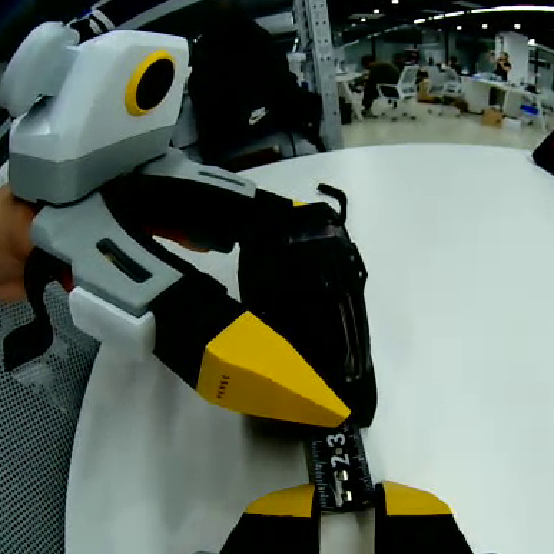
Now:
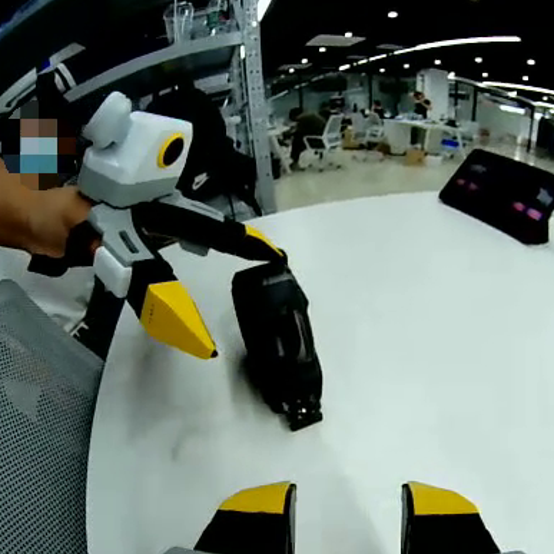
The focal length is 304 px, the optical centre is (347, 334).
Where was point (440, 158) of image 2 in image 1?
[518, 122]
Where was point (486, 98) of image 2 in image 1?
out of view
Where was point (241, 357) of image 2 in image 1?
hidden
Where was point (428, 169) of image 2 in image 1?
[506, 132]
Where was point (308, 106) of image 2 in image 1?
[381, 55]
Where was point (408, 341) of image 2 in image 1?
[500, 344]
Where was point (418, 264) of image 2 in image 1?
[514, 232]
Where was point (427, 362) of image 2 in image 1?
[521, 383]
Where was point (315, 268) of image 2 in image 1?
[381, 218]
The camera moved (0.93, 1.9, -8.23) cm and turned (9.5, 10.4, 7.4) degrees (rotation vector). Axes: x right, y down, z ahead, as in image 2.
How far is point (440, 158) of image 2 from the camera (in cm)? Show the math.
Same point in image 1: (518, 122)
Lens distortion: too large to triangulate
Depth by eye ≈ 364.9 cm
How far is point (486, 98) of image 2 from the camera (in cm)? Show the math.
Same point in image 1: out of view, so can't triangulate
Depth by eye ≈ 360.6 cm
